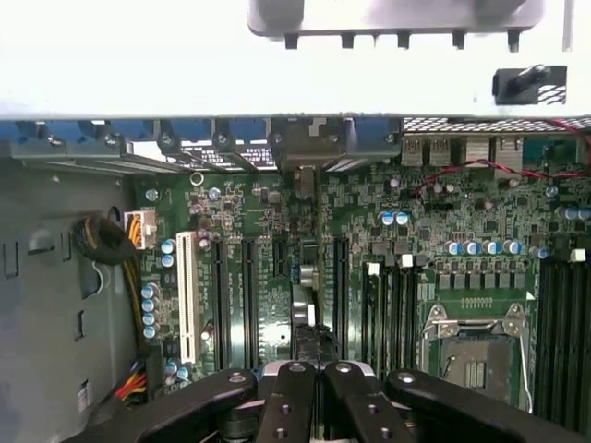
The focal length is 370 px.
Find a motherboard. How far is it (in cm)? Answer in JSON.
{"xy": [417, 260], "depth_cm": 22.9}
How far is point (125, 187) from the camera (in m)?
0.24
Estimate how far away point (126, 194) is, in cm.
24.0
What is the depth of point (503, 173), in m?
0.21
